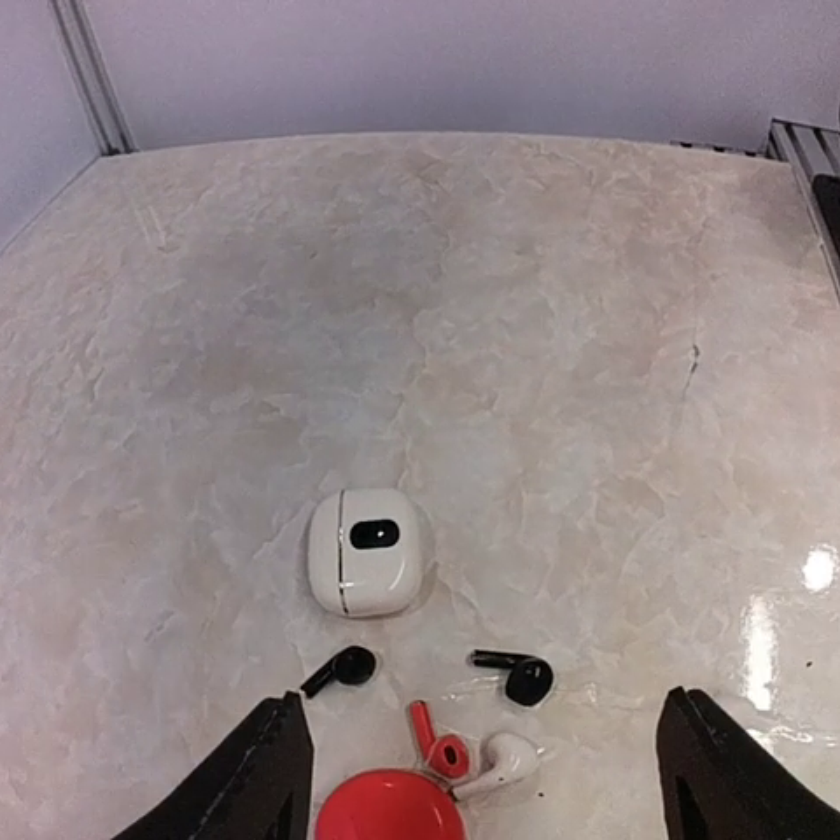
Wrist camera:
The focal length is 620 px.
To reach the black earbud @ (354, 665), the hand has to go left.
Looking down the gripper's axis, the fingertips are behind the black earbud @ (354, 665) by three inches.
